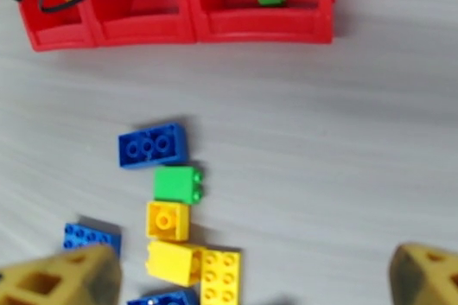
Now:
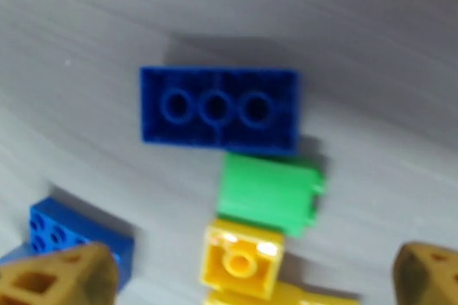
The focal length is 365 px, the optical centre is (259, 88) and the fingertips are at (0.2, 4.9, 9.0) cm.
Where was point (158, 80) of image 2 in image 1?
[125, 140]
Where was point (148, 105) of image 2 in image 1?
[121, 151]
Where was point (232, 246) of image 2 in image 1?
[159, 211]
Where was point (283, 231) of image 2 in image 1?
[183, 201]
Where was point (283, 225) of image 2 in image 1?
[182, 198]
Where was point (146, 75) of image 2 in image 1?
[120, 138]
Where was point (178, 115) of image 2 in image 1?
[133, 153]
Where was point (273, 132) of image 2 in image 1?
[169, 151]
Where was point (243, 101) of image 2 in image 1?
[157, 141]
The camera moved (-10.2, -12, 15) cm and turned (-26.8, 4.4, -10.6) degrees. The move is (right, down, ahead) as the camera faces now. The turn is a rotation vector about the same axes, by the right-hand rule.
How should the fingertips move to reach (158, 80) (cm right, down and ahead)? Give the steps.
Match in image 1: (125, 140)
Lens distortion: small
Corrected for the turn = (125, 140) rotated by (26.8, -4.4, 10.6) degrees = (91, -68)
Parallax in y = -68 - 80 = -148 px
Pixels from centre = -68 - 88 = -156 px
Depth = (focal length · move down - pixels from centre · move ahead) / parallax = (365 · (-12) - (-156) · 15) / (-148) = (-4380 - (-2340)) / (-148) = -2040 / (-148) = 13.8 cm
Right of the camera = (x - centre x) · depth / focal length = (158 - 259) · 13.8 / 365 = -3.8 cm
Down from the camera = (y - centre y) · depth / focal length = (80 - 88) · 13.8 / 365 = -0.3 cm
Offset = (right, down, depth) - fingertips = (-3.8, -0.3, 13.8) - (0.2, 4.9, 9.0) = (-4.0, -5.2, 4.8) cm
Would closing now pinch that exact spot? no
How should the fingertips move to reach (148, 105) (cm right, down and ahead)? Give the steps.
Match in image 1: (121, 151)
Lens distortion: small
Corrected for the turn = (121, 151) rotated by (26.8, -4.4, 10.6) degrees = (87, -56)
Parallax in y = -56 - 105 = -161 px
Pixels from centre = -56 - 88 = -144 px
Depth = (focal length · move down - pixels from centre · move ahead) / parallax = (365 · (-12) - (-144) · 15) / (-161) = (-4380 - (-2160)) / (-161) = -2220 / (-161) = 13.8 cm
Right of the camera ≈ -4.4 cm
Down from the camera ≈ 0.7 cm
Offset = (right, down, depth) - fingertips = (-4.4, 0.7, 13.8) - (0.2, 4.9, 9.0) = (-4.6, -4.2, 4.8) cm
Would closing now pinch that exact spot? no
